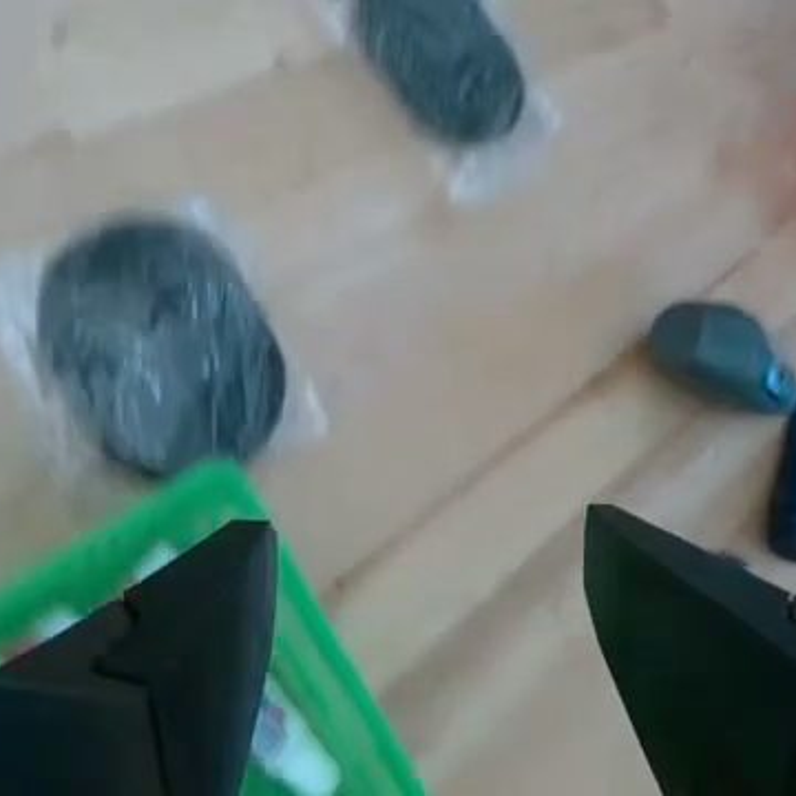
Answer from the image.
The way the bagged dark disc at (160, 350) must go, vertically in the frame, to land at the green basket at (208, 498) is down.
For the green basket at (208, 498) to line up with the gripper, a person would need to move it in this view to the right.
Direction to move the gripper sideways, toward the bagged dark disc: left.
